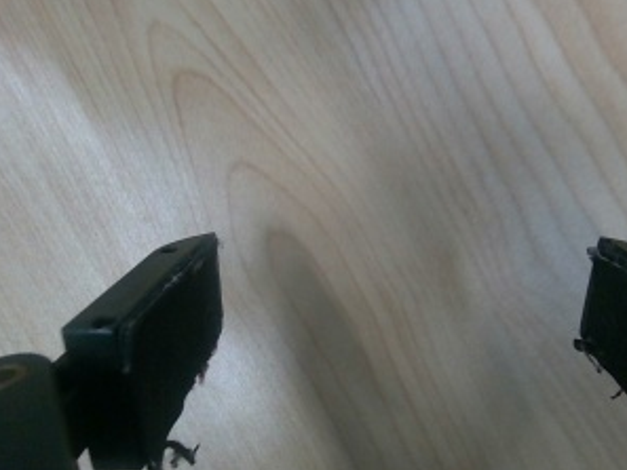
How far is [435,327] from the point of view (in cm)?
13.0

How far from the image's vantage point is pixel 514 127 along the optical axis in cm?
13.0

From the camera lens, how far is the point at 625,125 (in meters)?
0.130

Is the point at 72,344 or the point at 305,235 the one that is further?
the point at 305,235

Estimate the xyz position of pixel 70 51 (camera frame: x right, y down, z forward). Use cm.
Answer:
(-6.6, -5.0, 13.2)

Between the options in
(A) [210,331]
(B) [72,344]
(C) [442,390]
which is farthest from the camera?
(C) [442,390]

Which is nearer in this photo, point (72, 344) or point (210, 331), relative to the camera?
point (72, 344)

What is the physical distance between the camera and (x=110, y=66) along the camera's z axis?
132 mm

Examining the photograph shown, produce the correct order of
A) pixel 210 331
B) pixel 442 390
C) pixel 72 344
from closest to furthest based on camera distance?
pixel 72 344, pixel 210 331, pixel 442 390

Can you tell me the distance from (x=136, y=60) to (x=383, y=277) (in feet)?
0.301

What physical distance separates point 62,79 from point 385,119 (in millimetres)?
90

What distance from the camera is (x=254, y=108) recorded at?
13.1cm

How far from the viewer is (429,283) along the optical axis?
13.0cm

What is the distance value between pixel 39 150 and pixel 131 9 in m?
0.047

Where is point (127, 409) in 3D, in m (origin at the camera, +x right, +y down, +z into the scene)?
(-0.026, 0.025, 0.067)

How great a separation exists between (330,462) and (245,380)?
3.4 centimetres

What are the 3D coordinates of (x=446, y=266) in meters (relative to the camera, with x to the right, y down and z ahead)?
(0.039, 0.009, 0.130)

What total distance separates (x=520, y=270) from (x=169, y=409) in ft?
0.332

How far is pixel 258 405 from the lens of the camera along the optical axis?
0.427 ft

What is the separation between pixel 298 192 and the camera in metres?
0.131

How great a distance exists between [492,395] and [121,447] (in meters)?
0.102

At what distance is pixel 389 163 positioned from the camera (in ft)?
0.429
